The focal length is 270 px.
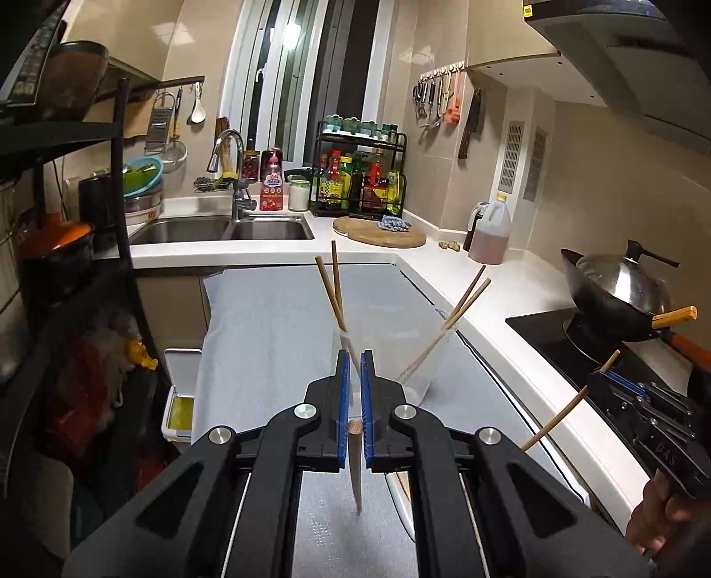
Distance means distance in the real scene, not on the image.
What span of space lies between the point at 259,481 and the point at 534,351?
1.808ft

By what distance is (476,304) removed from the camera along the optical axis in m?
0.59

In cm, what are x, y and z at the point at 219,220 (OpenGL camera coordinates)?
(-57.7, 28.8, -102.4)

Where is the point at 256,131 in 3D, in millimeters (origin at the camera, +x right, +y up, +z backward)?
(-481, 757, -1094)

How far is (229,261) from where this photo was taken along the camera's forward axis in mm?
686

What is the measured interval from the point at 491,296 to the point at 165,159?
1.38 m

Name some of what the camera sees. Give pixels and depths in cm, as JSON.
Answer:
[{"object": "grey-matted bench", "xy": [275, 320], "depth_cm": 52.7}]

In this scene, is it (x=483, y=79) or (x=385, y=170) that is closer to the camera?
(x=483, y=79)

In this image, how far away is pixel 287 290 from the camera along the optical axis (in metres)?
0.64

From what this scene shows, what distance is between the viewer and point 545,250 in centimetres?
86.3

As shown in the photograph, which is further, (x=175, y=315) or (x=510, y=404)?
(x=175, y=315)

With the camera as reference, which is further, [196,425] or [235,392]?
[235,392]

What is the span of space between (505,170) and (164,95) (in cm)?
148.9

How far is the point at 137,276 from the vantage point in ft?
2.00

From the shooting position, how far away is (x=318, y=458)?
0.208 ft

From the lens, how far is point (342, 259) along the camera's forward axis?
2.583 ft

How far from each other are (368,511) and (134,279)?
800mm

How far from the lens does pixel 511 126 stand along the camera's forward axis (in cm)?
78.1
